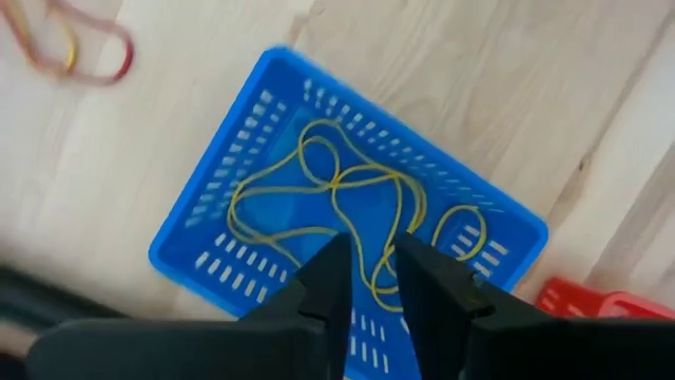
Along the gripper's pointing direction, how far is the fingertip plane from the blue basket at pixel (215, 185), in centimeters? 6.1 cm along the approach axis.
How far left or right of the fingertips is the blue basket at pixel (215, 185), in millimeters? Just about 71 mm left.
